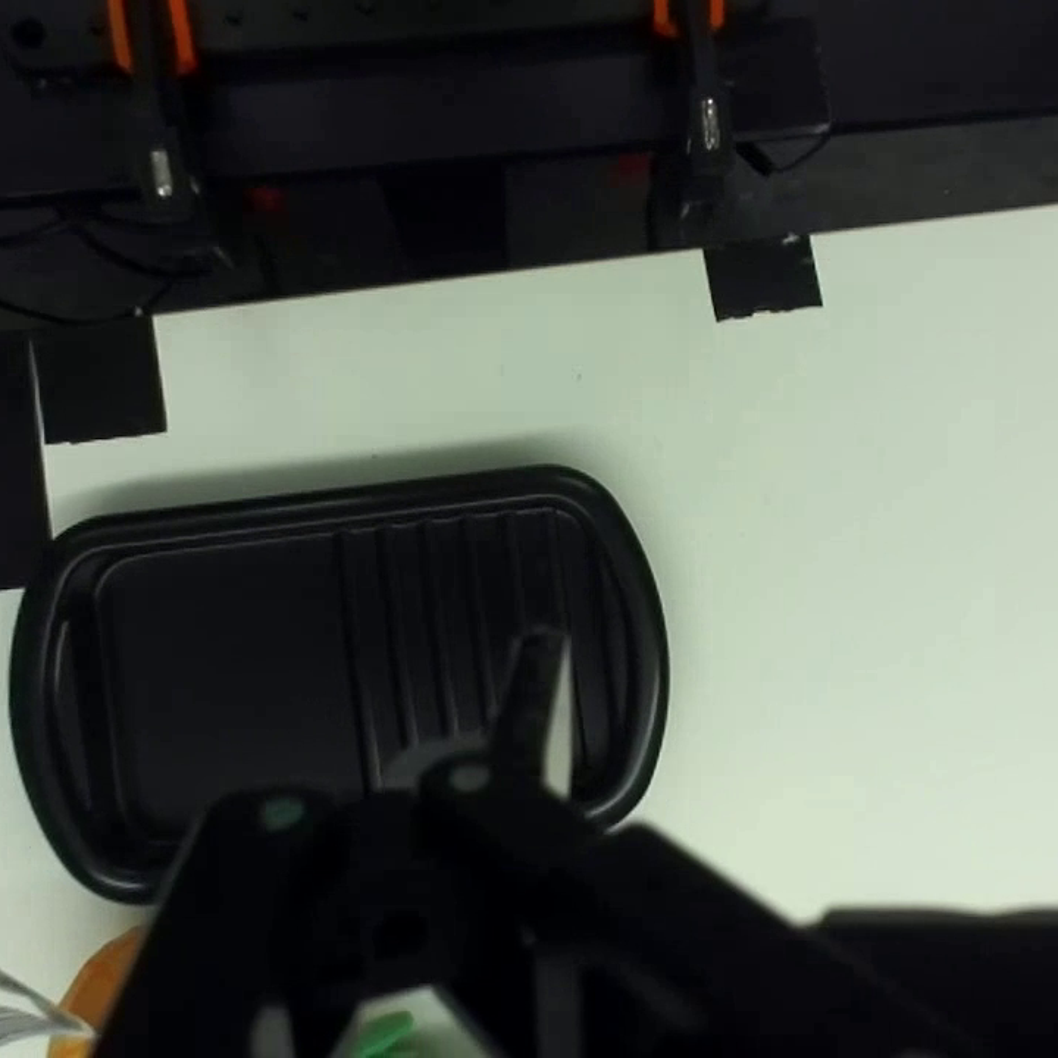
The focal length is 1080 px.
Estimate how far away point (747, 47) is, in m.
0.452
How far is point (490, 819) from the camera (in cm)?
10.8
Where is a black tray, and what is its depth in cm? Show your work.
Position in the image: (266, 641)
Edge pixels: (12, 728), (661, 620)
Apparent size = sqrt((661 - 12)**2 + (728 - 620)**2) = 658 px
Physical size ~ 26.0 cm
Distance = focal length * physical size / apparent size = 1080 * 26.0 / 658 = 42.7 cm
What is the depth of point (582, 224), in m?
0.495
